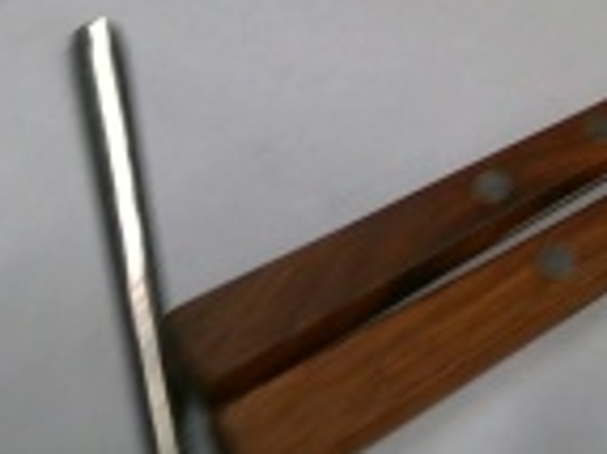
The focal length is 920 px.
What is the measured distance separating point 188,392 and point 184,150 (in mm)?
51

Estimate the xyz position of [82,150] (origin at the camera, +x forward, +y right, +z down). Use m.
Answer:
(0.173, -0.041, -0.014)

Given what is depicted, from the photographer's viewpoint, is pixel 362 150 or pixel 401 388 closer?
pixel 401 388

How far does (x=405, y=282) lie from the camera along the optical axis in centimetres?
15.1

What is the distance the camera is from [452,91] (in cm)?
18.8

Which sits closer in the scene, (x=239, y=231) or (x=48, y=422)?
(x=48, y=422)

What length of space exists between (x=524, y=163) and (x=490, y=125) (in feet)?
0.068

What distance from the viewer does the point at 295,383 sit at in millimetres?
137

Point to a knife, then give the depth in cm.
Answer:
(545,303), 14.9 cm

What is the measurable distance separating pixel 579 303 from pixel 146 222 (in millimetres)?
76

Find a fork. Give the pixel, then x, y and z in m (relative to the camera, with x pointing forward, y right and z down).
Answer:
(524,176), at (0.163, 0.039, -0.009)

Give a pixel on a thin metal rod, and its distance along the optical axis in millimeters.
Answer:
[146,333], 152 millimeters

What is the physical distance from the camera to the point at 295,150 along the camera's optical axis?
0.580 feet

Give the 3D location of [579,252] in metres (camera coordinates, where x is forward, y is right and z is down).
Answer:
(0.155, 0.047, 0.004)

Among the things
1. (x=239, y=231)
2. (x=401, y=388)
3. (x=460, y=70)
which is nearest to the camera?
(x=401, y=388)

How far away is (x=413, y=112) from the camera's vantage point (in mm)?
184

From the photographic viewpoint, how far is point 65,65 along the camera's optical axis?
185 millimetres

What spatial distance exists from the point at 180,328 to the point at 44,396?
2.4cm

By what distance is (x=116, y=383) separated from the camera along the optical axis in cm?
14.7

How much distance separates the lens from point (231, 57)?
190 millimetres
